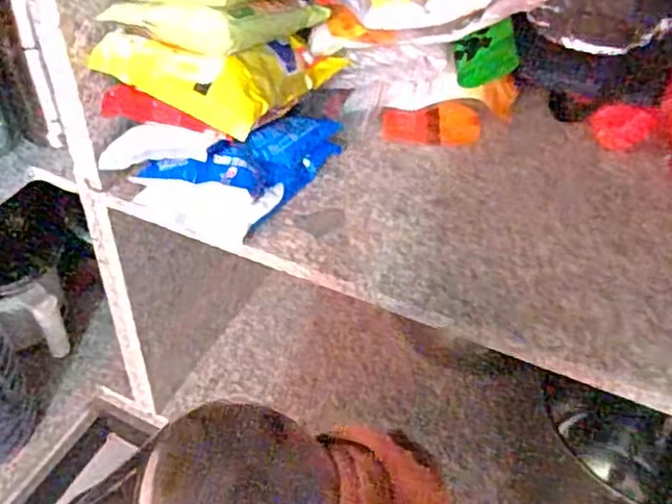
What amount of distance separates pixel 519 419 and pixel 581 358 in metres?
0.384

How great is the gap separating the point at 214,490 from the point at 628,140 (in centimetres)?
54.6

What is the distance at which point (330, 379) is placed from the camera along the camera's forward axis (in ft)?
2.937

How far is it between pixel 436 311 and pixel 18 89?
18.24 inches

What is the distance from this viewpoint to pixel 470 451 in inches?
32.60

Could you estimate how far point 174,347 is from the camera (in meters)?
0.829

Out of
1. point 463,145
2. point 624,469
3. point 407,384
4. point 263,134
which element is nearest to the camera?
point 263,134

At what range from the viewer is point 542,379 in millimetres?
873

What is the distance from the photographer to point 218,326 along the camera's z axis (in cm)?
92.1

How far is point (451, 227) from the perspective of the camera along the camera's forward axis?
58.2 centimetres

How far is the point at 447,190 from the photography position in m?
0.619

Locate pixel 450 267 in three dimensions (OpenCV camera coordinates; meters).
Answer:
(0.089, 0.012, 0.550)

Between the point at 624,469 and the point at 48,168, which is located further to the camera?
the point at 624,469

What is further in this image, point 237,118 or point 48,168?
point 48,168

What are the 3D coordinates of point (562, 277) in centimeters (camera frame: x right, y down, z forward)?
(17.3, 2.0, 54.8)

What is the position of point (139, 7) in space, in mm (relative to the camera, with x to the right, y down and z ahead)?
(-156, -193, 523)

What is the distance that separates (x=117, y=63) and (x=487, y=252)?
13.59 inches

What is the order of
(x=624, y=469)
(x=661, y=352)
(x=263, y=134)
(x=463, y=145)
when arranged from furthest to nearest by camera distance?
1. (x=624, y=469)
2. (x=463, y=145)
3. (x=263, y=134)
4. (x=661, y=352)

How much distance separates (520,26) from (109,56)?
41.0cm

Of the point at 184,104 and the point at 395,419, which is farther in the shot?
the point at 395,419

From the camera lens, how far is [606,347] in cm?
49.7

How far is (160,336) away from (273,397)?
0.177m

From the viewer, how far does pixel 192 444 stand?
27.0cm
